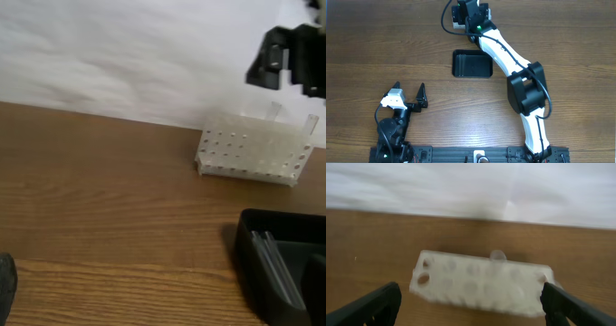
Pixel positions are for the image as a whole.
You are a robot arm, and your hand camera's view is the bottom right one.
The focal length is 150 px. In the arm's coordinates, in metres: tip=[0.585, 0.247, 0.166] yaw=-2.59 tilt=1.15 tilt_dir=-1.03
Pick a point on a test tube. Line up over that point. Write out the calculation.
Test tube: at (498, 256)
Spot straight below the gripper: (475, 317)
Offset right in the image ≈ 0.043 m
Offset up in the image ≈ 0.114 m
Image right, in the arm's axes = (cos(yaw), sin(yaw)) = (cos(-2.59), sin(-2.59)) = (-0.852, -0.524)
Image up, in the arm's axes = (-sin(yaw), cos(yaw)) = (0.524, -0.852)
Move = offset right × image right + offset up × image up = 0.043 × (-0.852, -0.524) + 0.114 × (0.524, -0.852) = (0.023, -0.120) m
New position = tip + move = (0.585, 0.247) + (0.023, -0.120) = (0.608, 0.127) m
Length of the move = √(0.023² + (-0.120)²) = 0.122 m
Lined up already (within 0.02 m)? 0.122 ≥ 0.02, so no
